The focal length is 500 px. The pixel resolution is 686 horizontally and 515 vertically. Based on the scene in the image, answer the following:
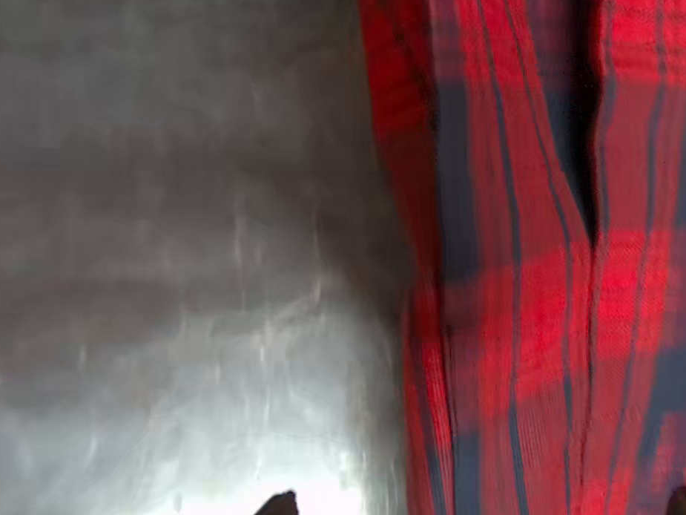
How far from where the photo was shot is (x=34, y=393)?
0.15m

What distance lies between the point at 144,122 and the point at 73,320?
0.164 feet

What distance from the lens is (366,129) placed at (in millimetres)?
161

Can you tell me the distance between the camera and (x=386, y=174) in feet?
0.54

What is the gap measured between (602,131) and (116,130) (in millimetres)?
132

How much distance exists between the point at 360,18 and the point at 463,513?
0.472 ft

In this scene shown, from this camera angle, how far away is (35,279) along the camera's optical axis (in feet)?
0.48

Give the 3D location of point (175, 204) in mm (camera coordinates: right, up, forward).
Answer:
(-42, 14, 152)

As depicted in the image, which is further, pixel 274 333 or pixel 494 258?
pixel 274 333

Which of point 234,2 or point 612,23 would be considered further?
point 234,2

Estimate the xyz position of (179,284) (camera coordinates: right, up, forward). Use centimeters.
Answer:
(-4.1, -0.6, 15.5)

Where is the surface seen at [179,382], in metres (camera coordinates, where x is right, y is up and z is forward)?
(-0.042, -0.032, 0.157)

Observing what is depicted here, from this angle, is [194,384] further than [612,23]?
Yes

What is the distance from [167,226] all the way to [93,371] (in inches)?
1.51

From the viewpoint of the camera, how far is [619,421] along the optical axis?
16.1cm

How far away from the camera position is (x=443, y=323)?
0.14 meters

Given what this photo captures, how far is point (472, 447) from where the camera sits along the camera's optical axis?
5.81 inches

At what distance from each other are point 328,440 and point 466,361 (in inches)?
2.07

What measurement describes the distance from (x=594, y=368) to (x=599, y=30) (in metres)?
0.10

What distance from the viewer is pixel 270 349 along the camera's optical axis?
161 millimetres

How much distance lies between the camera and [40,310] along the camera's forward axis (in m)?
0.15
